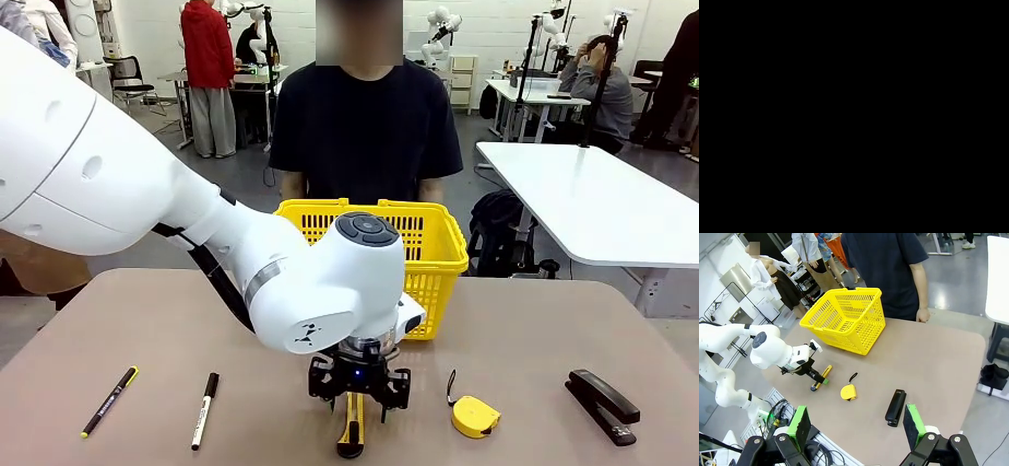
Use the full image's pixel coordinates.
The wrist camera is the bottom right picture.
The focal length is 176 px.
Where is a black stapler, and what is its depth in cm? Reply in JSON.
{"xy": [895, 406], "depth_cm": 51.2}
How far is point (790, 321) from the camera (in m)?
3.476
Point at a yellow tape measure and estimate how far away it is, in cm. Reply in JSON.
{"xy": [848, 391], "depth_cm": 65.6}
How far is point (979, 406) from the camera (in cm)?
113.1
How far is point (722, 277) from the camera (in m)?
2.838
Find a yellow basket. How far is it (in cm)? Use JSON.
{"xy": [845, 317], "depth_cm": 96.5}
